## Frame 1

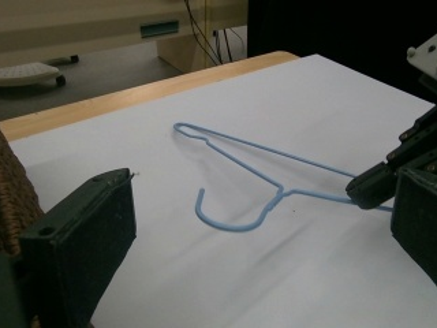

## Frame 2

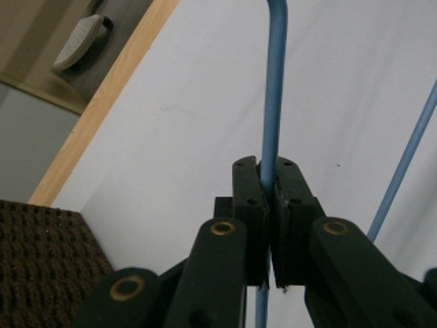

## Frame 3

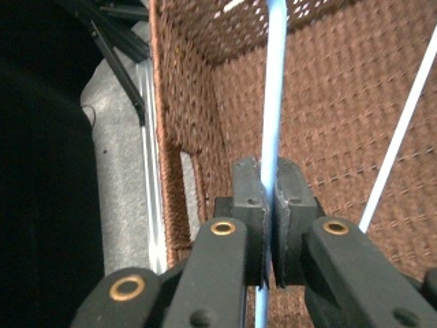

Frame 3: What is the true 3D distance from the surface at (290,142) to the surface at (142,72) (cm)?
103.3 cm
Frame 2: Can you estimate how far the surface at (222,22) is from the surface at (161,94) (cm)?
10.5 cm
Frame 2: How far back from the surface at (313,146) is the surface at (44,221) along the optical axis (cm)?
8.7 cm
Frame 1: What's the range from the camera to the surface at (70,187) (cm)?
33.0 cm
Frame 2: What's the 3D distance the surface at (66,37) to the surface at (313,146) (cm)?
129.8 cm
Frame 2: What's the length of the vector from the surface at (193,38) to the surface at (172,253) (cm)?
23.8 cm
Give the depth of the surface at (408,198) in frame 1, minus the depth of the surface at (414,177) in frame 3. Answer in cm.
-15.9 cm
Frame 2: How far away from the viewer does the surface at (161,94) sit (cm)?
35.0 cm
